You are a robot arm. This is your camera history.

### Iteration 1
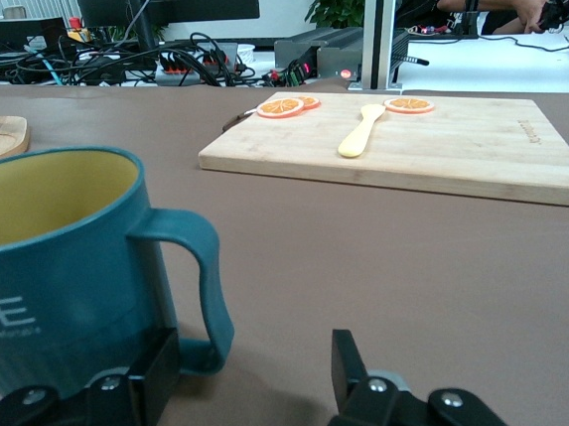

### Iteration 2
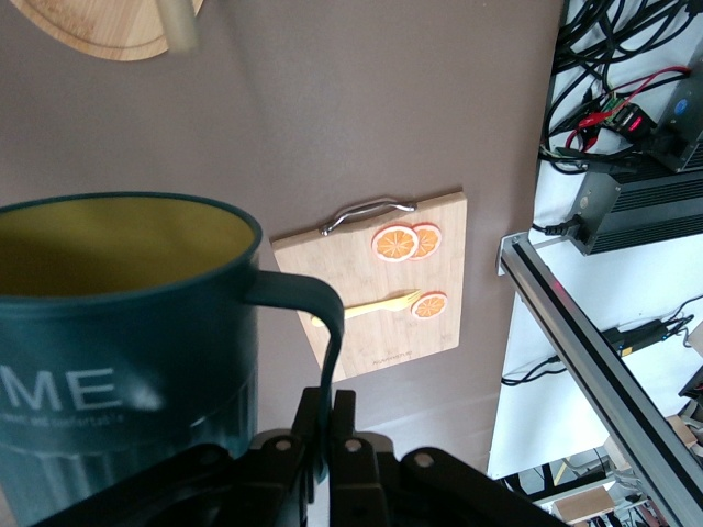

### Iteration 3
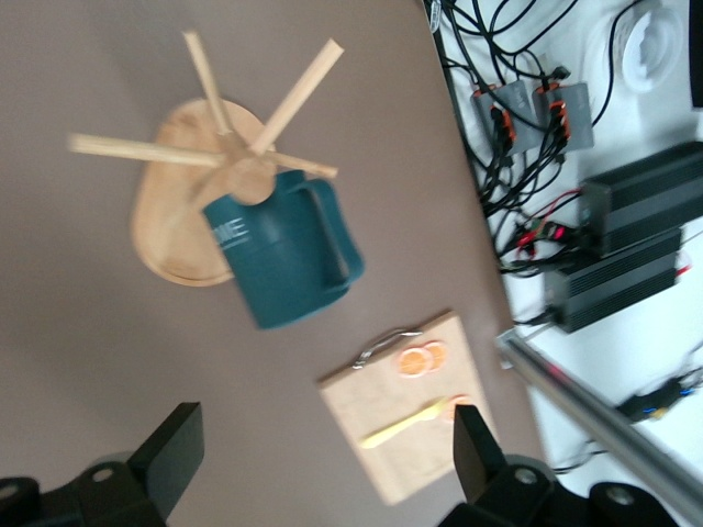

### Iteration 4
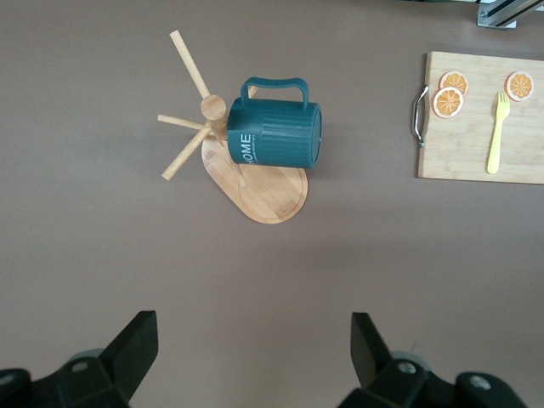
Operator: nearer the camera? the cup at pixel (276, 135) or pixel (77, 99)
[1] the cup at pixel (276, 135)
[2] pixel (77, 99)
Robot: 1
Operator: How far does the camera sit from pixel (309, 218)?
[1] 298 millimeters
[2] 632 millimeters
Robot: 2
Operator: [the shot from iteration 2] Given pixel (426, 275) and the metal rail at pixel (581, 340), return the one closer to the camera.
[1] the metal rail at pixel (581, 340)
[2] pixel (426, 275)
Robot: 1
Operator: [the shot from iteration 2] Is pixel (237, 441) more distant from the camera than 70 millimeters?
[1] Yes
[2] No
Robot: 1
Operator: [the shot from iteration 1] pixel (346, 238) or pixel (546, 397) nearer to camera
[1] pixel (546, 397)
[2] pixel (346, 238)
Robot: 1
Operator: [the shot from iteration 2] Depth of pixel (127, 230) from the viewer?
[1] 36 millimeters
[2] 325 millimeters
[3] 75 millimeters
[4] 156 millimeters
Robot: 4
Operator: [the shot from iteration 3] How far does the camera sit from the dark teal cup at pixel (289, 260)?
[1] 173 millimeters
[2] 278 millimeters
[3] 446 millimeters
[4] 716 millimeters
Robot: 2
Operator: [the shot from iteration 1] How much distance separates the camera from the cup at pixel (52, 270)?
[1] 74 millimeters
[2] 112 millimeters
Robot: 2
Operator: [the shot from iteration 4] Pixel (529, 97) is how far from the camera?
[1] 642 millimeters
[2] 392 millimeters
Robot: 1
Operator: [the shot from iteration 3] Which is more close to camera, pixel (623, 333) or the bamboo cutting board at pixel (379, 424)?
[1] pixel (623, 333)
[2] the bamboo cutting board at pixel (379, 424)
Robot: 2
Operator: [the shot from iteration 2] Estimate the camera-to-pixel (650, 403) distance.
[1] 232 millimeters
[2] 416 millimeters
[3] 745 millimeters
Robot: 2
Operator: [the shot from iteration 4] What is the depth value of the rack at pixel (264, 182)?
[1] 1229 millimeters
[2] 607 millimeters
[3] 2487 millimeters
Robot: 2
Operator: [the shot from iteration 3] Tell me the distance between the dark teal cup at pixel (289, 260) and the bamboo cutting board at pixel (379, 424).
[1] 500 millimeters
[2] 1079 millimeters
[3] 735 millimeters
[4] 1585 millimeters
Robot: 1
